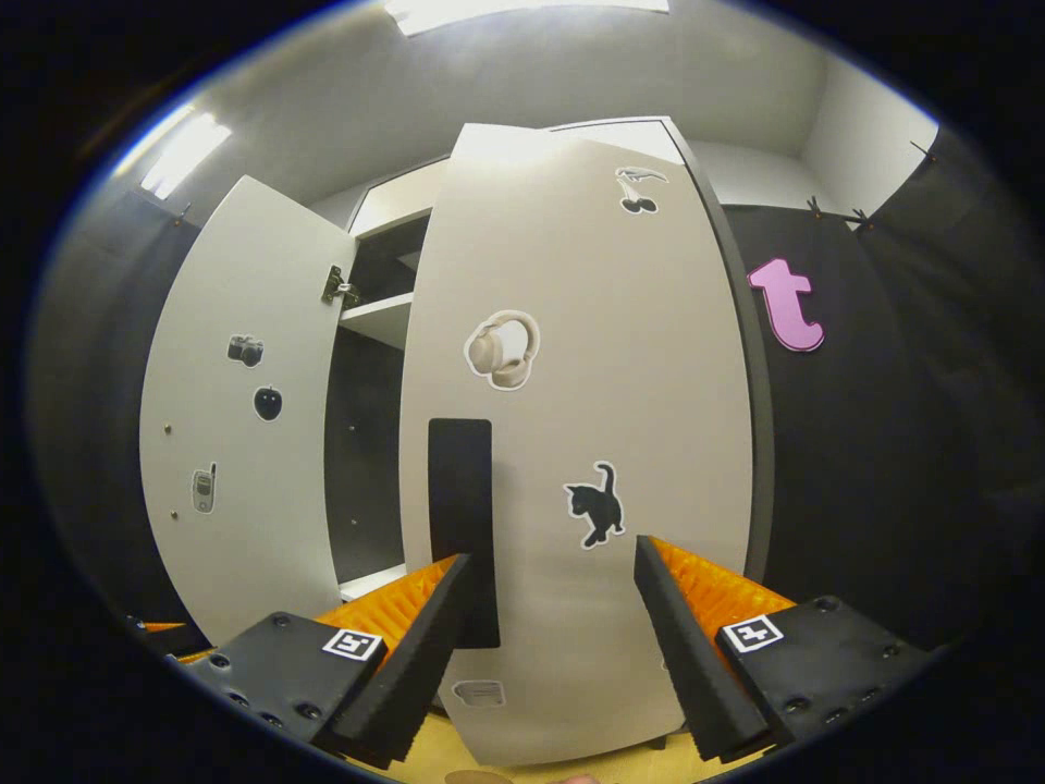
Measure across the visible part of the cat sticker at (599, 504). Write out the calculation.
Real size ≈ 3.5 cm
Opposite edges: (567, 511), (620, 500)
Size in the image = √((620 - 567)² + (511 - 500)²) = 54 px
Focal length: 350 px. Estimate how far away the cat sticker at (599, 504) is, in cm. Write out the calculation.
Depth = focal length · real size / size in the image = 350 · 3.5 / 54 = 22.7 cm
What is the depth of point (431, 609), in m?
0.093
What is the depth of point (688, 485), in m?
0.217
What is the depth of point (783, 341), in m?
0.584
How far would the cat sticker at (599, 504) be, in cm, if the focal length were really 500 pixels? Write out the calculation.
Depth = focal length · real size / size in the image = 500 · 3.5 / 54 = 32.4 cm
